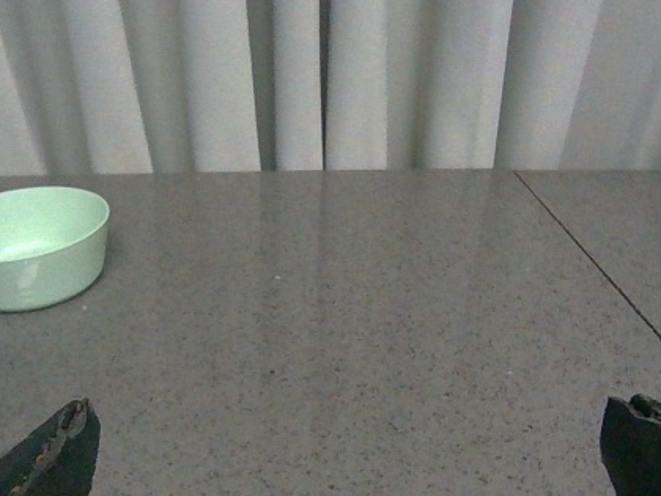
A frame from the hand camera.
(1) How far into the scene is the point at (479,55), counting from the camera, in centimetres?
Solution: Approx. 60.3 cm.
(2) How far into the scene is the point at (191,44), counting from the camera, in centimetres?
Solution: Approx. 57.8 cm.
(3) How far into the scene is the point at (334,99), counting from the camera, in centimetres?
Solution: Approx. 61.8 cm.
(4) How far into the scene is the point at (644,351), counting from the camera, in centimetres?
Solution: Approx. 38.3 cm.
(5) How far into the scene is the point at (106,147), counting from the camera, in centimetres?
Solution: Approx. 61.8 cm.
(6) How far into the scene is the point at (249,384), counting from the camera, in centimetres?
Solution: Approx. 34.0 cm.
